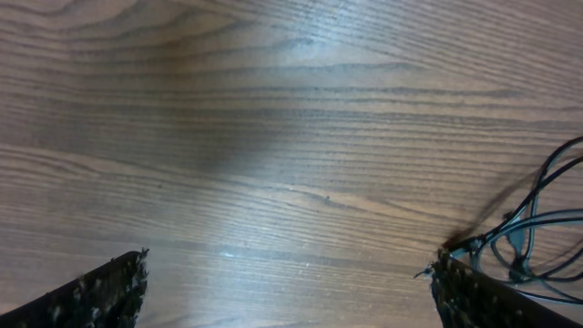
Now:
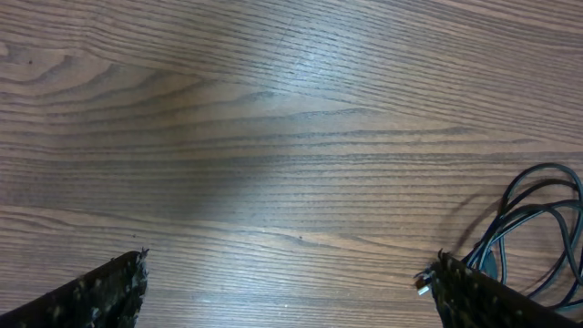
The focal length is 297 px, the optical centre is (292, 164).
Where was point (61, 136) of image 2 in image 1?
[86, 76]
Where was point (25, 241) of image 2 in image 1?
[52, 185]
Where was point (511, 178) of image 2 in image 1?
[553, 148]
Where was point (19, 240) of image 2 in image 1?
[46, 184]
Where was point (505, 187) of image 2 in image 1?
[545, 157]
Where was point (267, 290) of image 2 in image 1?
[290, 248]
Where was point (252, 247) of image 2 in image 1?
[278, 204]
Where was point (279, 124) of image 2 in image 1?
[316, 75]
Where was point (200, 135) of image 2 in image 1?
[232, 83]
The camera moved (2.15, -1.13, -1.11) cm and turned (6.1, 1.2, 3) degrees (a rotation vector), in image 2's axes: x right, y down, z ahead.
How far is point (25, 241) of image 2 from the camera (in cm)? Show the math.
Same point in image 1: (52, 185)
Lens distortion: small
Corrected for the turn = (52, 185) rotated by (-6.1, -1.2, -3) degrees = (40, 231)
Parallax in x = 40 − 25 = 15 px
Pixels from centre = 40 − 292 = -252 px
Depth = (focal length × move right − pixels from centre × move ahead) / parallax = (297 × 2.15 − (-252) × (-1.11)) / 15 = (638.55 − 279.72) / 15 = 358.83 / 15 = 23.9 cm
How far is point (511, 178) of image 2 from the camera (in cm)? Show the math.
Same point in image 1: (553, 148)
Lens distortion: small
Corrected for the turn = (553, 148) rotated by (-6.1, -1.2, -3) degrees = (541, 166)
Parallax in x = 541 − 511 = 30 px
Pixels from centre = 541 − 292 = 249 px
Depth = (focal length × move right − pixels from centre × move ahead) / parallax = (297 × 2.15 − 249 × (-1.11)) / 30 = (638.55 − (-276.39)) / 30 = 914.94 / 30 = 30.5 cm
